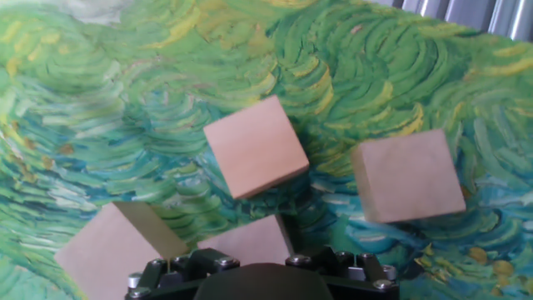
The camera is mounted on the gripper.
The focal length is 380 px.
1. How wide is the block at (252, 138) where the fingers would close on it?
~5.9 centimeters.
